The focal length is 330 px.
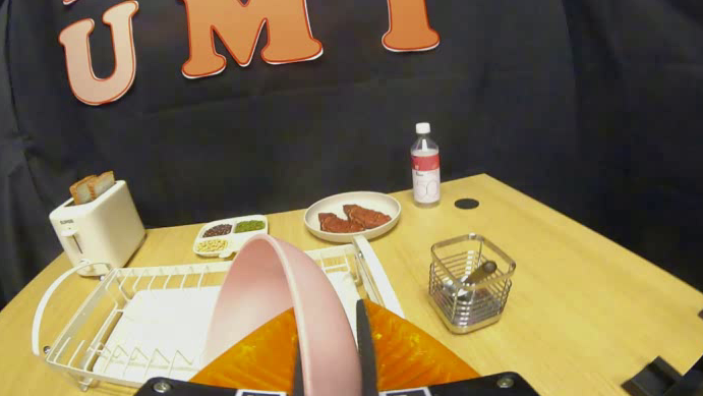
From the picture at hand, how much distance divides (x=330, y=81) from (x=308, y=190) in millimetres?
321

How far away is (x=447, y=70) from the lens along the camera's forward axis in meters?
0.79

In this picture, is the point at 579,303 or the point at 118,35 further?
the point at 118,35

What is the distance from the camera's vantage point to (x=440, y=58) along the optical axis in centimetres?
77.9

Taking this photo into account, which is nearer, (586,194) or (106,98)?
(106,98)

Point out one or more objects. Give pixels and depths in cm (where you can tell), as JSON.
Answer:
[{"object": "toaster", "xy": [97, 224], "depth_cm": 46.9}, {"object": "wooden table", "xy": [587, 315], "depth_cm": 31.0}, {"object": "pink plate", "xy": [325, 340]}, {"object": "wire basket", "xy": [471, 283]}, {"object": "white wire dish rack", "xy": [134, 320]}, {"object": "water bottle", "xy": [426, 165]}]

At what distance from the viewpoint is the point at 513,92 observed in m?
0.82

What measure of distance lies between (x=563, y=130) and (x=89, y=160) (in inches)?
55.29

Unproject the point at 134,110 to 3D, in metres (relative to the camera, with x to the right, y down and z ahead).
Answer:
(-0.556, -0.246, 0.697)

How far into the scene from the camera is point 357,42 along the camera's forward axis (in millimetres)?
733

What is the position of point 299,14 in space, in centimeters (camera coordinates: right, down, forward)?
(-12.0, -50.4, 68.2)

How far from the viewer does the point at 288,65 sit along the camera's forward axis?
28.70 inches

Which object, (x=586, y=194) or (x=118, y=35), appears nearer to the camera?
(x=118, y=35)

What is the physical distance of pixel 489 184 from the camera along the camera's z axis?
30.96 inches

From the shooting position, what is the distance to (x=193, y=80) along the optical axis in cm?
70.1

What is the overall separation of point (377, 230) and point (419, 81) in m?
0.47

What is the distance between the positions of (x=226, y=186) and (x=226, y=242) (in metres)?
0.26

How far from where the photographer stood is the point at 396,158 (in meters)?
0.86
